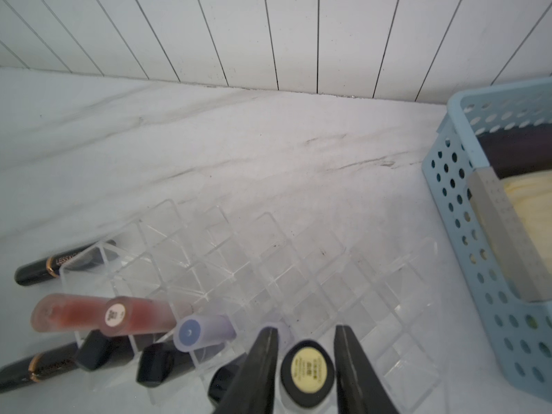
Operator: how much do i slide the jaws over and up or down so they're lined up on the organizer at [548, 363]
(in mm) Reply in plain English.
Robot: About 146 mm to the right and 53 mm down.
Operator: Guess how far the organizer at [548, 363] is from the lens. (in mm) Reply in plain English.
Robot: Looks like 139 mm.
